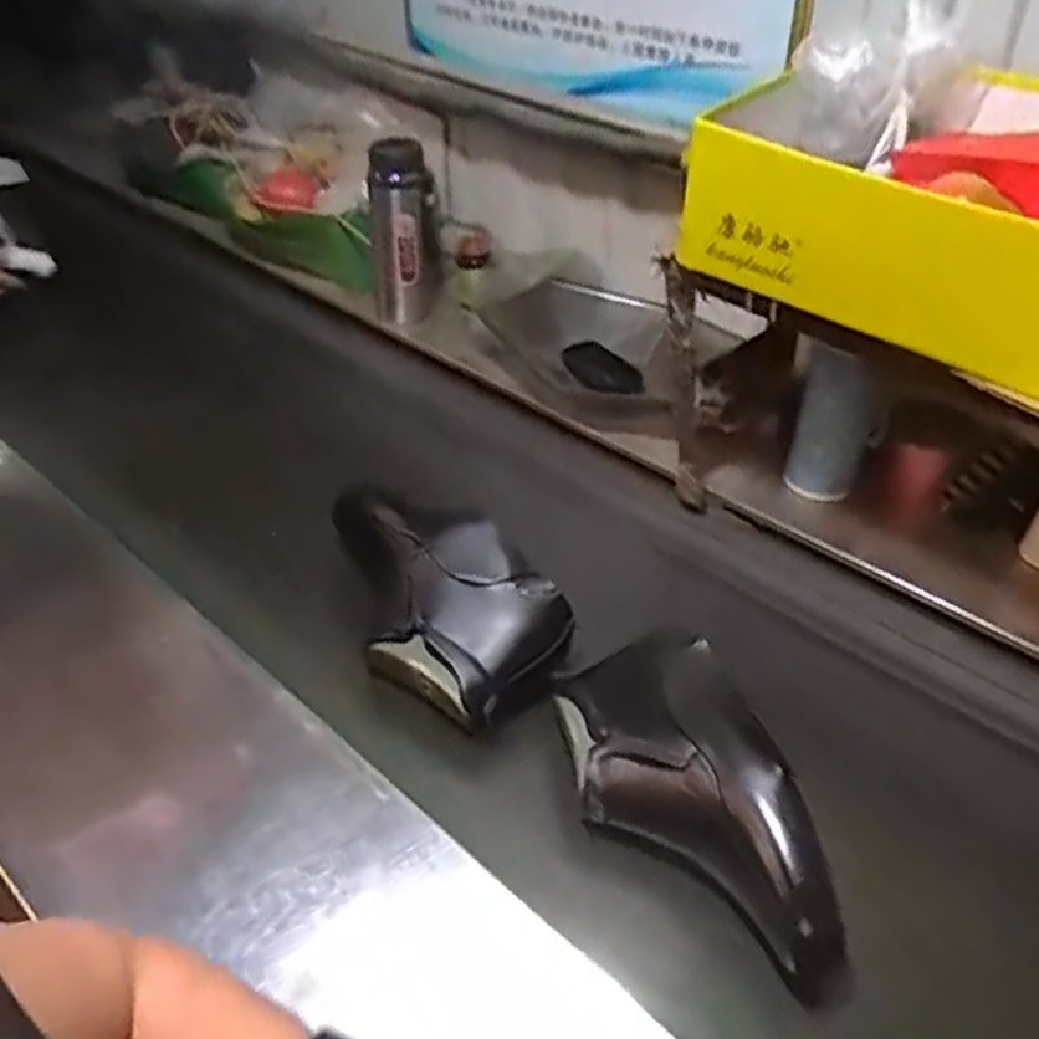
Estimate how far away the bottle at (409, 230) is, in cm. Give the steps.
Edges: (395, 136), (411, 324)
True span across the line of sight ≈ 25.9 cm
Span in pixels = √((411 − 395)² + (324 − 136)²) = 189 px
Focal length ≈ 930 px
Distance = focal length × true span ÷ span in pixels = 930 × 25.9 ÷ 189 = 127.4 cm
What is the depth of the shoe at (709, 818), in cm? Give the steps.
Edges: (595, 663), (826, 1000)
True span across the line of sight ≈ 29.1 cm
Span in pixels = √((826 − 595)² + (1000 − 663)²) = 409 px
Distance = focal length × true span ÷ span in pixels = 930 × 29.1 ÷ 409 = 66.2 cm
